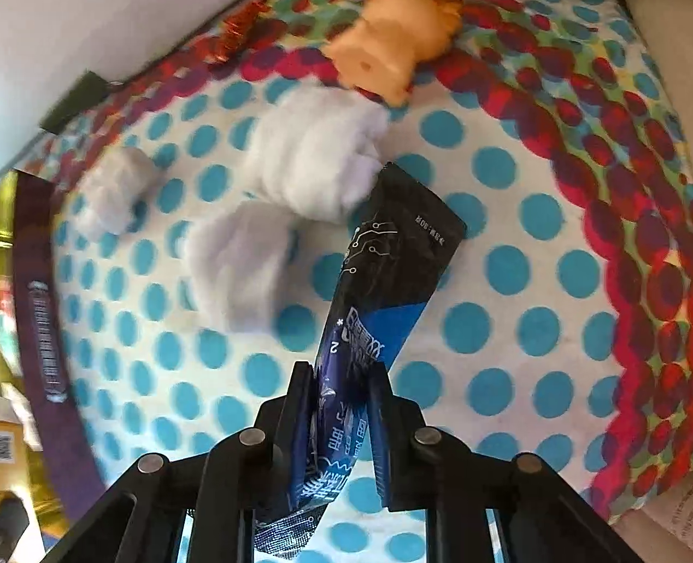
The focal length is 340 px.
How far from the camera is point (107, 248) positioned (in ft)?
0.763

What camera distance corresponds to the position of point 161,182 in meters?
0.223

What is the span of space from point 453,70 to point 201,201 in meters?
0.188

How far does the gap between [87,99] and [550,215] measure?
442 millimetres

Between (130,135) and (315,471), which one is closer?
(315,471)

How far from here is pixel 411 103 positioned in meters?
0.181

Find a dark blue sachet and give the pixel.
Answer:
[385, 293]

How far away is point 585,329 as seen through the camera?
14.6 cm

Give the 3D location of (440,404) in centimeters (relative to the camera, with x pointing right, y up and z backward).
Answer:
(4.9, -6.3, -16.2)

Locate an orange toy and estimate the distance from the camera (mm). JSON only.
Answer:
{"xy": [390, 47], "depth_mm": 155}

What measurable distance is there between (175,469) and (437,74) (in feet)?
0.763

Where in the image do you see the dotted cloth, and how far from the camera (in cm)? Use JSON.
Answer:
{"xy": [532, 265], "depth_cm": 15.7}

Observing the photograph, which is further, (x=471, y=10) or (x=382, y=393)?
(x=471, y=10)

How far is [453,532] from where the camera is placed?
4.6cm

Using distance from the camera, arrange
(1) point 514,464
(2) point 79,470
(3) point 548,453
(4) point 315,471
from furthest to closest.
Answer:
(2) point 79,470
(3) point 548,453
(4) point 315,471
(1) point 514,464

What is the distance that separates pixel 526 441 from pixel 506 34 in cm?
26.0

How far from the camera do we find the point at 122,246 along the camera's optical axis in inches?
8.96

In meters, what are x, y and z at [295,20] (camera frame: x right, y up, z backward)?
(-0.040, 0.210, -0.209)

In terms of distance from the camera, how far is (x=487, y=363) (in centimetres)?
15.9

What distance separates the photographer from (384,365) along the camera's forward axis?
0.113m
